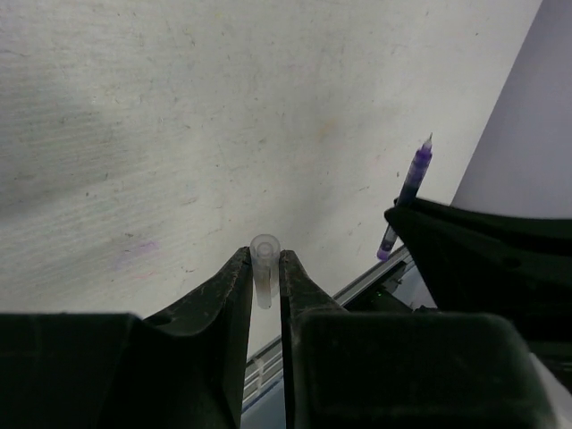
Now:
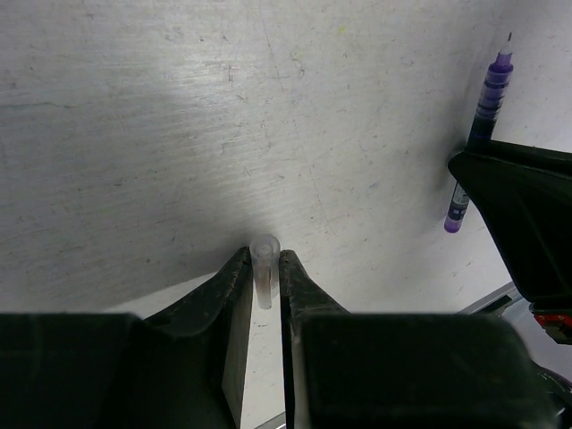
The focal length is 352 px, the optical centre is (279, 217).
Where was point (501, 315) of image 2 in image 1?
[402, 280]
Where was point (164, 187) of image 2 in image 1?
[97, 127]
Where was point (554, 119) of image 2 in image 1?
[393, 96]
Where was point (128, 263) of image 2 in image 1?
[70, 195]
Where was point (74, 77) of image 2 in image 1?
[27, 33]
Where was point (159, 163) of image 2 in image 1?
[92, 106]
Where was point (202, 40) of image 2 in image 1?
[118, 15]
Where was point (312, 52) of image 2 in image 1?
[198, 29]
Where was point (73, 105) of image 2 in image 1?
[27, 54]
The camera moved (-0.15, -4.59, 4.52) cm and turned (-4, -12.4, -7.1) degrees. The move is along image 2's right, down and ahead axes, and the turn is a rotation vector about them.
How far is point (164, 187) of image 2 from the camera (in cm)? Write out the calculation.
Match in image 1: (97, 127)
Lens distortion: small
Without the rotation = (97, 127) rotated by (4, 12.4, 7.1) degrees = (195, 92)
Disparity in y = 92 - 187 = -95 px
Pixels from centre = 92 - 217 = -125 px
Depth = (focal length * move down - pixels from centre * move ahead) / disparity = (352 * (-4.59) - (-125) * 4.52) / (-95) = (-1615.68 - (-565)) / (-95) = -1050.68 / (-95) = 11.1 cm
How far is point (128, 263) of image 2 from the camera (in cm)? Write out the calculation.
Match in image 1: (70, 195)
Lens distortion: small
Without the rotation = (70, 195) rotated by (4, 12.4, 7.1) degrees = (166, 154)
Disparity in y = 154 - 263 = -109 px
Pixels from centre = 154 - 217 = -63 px
Depth = (focal length * move down - pixels from centre * move ahead) / disparity = (352 * (-4.59) - (-63) * 4.52) / (-109) = (-1615.68 - (-284.76)) / (-109) = -1330.92 / (-109) = 12.2 cm
